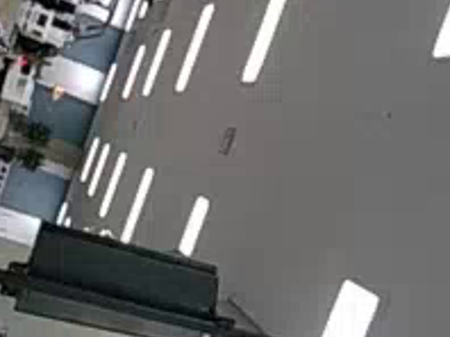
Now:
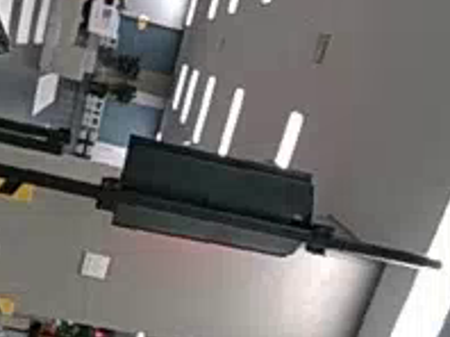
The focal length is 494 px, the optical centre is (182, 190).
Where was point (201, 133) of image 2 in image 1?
[108, 208]
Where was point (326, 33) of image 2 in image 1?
[232, 126]
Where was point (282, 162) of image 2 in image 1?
[187, 248]
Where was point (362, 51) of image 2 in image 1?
[264, 148]
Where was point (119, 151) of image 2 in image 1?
[20, 218]
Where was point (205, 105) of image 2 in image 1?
[114, 181]
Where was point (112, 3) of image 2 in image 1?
[28, 72]
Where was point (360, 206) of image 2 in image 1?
[259, 294]
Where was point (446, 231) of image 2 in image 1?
[336, 324]
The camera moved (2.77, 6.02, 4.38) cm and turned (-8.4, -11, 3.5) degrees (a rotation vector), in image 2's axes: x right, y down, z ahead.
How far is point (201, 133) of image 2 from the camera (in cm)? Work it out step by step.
Match in image 1: (108, 208)
Lens distortion: small
With the camera's turn undone = (108, 208) rotated by (8.4, 11, -3.5) degrees = (202, 137)
Disparity in y = 137 - 133 = 4 px, too small to triangulate
Estimated depth ~ 836.9 cm
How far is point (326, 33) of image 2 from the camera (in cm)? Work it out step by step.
Match in image 1: (232, 126)
Lens distortion: small
With the camera's turn undone = (232, 126) rotated by (8.4, 11, -3.5) degrees = (328, 40)
Disparity in y = 40 - 33 = 7 px, too small to triangulate
Estimated depth ~ 415.9 cm
